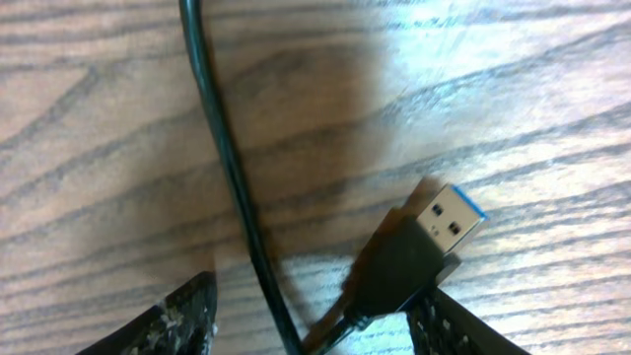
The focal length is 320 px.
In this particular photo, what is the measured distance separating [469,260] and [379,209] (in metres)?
0.031

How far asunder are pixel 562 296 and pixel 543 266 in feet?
0.041

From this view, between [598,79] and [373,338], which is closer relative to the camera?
[598,79]

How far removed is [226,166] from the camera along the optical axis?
0.282 feet

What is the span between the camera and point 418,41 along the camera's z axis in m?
0.076

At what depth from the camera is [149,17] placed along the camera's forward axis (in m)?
0.077

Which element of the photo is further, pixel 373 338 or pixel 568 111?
pixel 373 338

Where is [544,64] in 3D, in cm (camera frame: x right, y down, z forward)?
(5.5, -2.8, 7.7)

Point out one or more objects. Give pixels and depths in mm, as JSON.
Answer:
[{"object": "black USB plug", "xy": [428, 237], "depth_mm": 80}]

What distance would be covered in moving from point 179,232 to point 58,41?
0.189 feet

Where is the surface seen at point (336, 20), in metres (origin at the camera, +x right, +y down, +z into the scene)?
(0.005, -0.038, 0.076)

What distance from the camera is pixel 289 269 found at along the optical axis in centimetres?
9.6

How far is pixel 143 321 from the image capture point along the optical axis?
6.4 cm

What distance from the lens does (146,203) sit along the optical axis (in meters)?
0.091

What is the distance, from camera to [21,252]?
98 mm

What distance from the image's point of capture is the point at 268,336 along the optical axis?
4.07 inches
